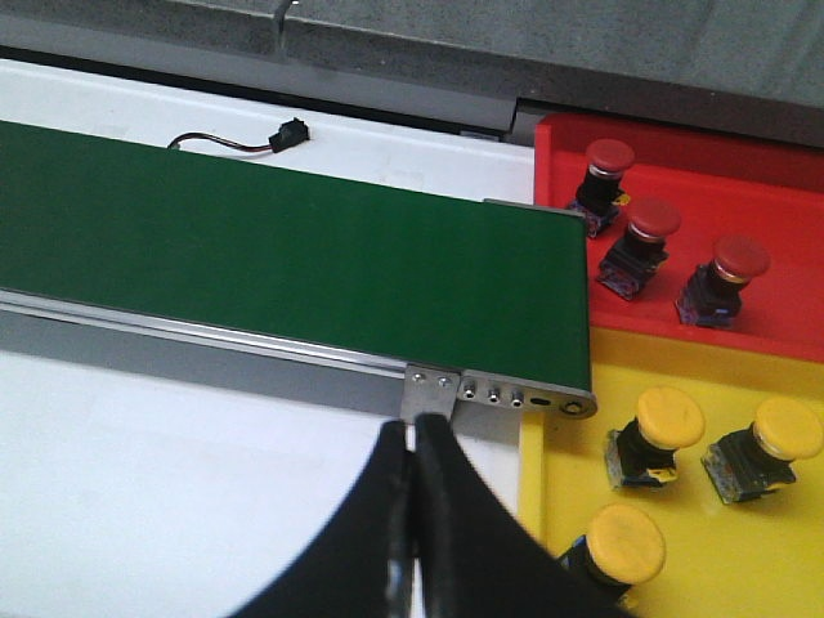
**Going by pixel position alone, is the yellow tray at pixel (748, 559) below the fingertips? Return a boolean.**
True.

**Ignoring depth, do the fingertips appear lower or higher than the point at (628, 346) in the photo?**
Lower.

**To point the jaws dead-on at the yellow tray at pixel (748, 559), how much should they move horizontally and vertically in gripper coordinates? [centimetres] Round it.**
Right 20 centimetres and down 21 centimetres.

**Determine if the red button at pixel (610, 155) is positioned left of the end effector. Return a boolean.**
False

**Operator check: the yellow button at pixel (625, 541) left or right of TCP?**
Right.

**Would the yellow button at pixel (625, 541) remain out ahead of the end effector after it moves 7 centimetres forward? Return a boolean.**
True

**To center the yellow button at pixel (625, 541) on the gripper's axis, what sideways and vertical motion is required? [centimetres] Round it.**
Right 10 centimetres and down 15 centimetres.

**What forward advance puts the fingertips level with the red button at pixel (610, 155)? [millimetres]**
410 millimetres.

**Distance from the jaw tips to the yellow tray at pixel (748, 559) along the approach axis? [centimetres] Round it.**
21 centimetres.

